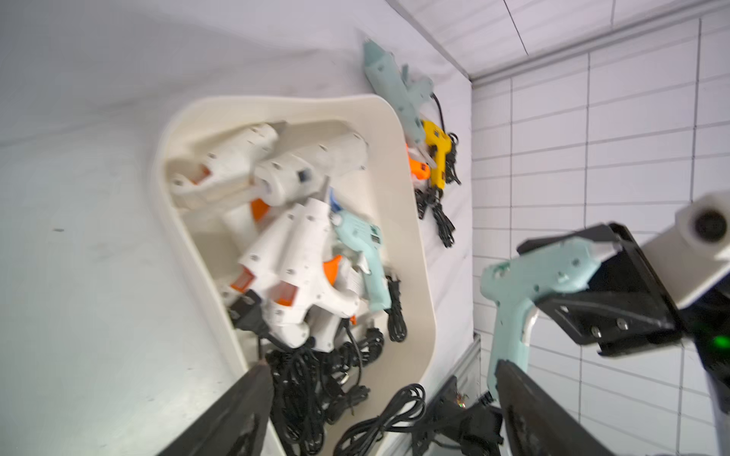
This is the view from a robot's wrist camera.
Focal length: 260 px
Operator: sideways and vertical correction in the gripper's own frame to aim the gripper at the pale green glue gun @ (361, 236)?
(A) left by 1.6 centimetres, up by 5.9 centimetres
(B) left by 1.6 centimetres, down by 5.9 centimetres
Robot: B
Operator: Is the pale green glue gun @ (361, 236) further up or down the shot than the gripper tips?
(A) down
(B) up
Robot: B
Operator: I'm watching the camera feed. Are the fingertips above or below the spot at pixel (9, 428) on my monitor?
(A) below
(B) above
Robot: B
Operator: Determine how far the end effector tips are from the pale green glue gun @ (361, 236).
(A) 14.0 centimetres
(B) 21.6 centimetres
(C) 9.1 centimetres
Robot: B
